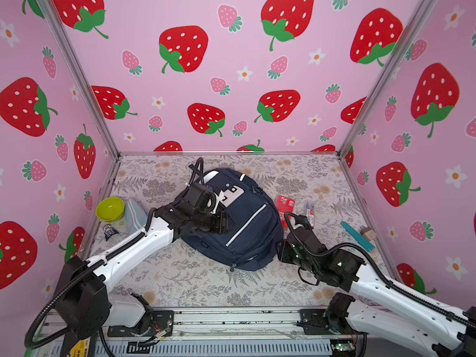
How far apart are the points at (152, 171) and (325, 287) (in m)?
0.877
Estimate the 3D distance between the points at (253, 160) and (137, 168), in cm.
58.9
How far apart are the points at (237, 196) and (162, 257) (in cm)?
37.3
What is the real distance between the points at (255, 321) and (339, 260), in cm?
38.3
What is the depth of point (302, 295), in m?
0.811
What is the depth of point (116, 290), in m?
0.825
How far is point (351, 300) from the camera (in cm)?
65.9
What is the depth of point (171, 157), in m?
1.232
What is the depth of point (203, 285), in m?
0.834
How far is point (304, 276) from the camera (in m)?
0.850
